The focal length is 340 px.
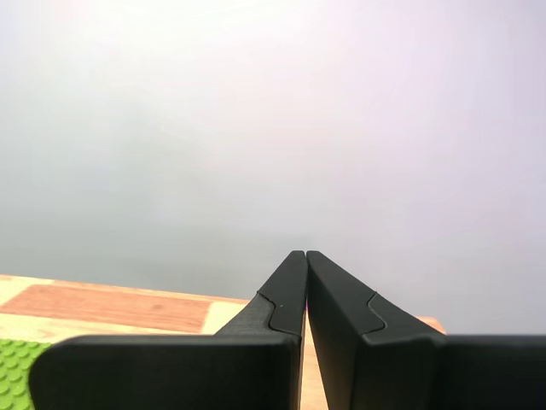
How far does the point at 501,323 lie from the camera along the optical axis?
43.00 inches

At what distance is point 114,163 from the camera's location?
100.9 centimetres

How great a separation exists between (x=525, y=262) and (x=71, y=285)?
3.986 ft

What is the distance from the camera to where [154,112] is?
96.9 cm

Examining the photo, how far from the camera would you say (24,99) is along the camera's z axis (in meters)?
0.972

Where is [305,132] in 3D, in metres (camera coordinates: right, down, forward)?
(0.078, -0.207, 0.968)

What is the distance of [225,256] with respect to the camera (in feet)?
3.504

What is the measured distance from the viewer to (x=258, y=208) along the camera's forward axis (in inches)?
40.44

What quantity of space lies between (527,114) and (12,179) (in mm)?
1535

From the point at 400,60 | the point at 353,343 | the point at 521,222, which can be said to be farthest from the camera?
the point at 521,222

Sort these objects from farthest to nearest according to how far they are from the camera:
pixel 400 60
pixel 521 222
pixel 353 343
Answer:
pixel 521 222
pixel 400 60
pixel 353 343

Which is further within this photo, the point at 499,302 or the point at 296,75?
the point at 499,302

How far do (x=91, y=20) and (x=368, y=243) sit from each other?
101.6 cm

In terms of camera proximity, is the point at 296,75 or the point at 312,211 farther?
the point at 312,211

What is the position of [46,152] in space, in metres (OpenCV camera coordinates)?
(-0.702, -0.159, 1.008)

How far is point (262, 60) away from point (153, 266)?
71.5 centimetres

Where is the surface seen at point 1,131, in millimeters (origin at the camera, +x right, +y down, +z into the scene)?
(-828, -221, 996)

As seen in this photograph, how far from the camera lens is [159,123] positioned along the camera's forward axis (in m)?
0.976

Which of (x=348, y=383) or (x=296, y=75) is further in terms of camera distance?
(x=296, y=75)

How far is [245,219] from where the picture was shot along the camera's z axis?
3.402ft

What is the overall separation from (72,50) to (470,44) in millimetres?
1095

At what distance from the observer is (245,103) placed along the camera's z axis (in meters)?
0.955

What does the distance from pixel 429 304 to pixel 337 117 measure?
66.7 cm
